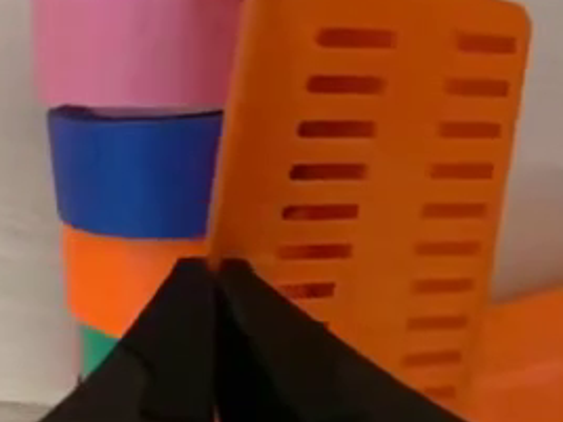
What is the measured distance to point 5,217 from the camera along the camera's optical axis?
188 mm

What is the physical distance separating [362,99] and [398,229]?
0.025 m

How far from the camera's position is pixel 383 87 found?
0.113m

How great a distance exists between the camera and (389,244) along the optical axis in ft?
0.405

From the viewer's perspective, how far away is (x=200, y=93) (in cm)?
12.1

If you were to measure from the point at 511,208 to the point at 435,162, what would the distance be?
11.4 centimetres

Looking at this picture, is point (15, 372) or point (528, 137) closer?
point (15, 372)

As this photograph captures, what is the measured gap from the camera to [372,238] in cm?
12.1

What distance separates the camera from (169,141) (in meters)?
0.121

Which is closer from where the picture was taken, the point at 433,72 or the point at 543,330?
the point at 433,72

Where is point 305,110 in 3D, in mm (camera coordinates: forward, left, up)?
(106, -3, 16)

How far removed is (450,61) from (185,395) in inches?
3.08

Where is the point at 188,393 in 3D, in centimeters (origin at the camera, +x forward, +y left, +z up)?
(6.4, 0.9, -1.7)

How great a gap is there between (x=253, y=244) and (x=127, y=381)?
0.147 ft

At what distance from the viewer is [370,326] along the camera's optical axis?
126mm

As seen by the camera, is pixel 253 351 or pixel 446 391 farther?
pixel 446 391

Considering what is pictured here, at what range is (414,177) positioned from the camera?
0.122 meters
